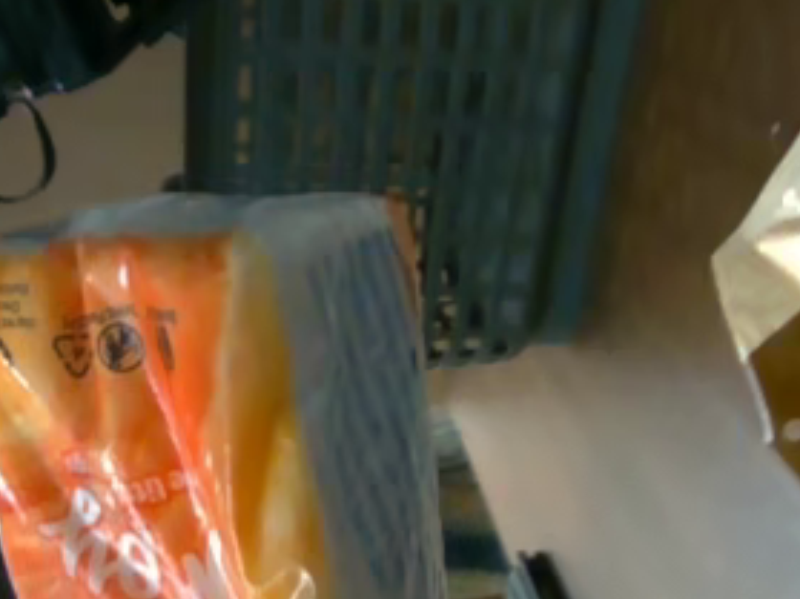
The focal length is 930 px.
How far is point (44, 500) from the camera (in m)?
0.110
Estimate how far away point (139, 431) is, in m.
0.099
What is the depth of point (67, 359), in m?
0.101
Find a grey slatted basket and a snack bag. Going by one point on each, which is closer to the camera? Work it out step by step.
Grey slatted basket: pixel (411, 50), depth ≈ 54.9 cm
Snack bag: pixel (182, 351), depth ≈ 9.2 cm
Comparison: 9.2 < 54.9
Closer: snack bag
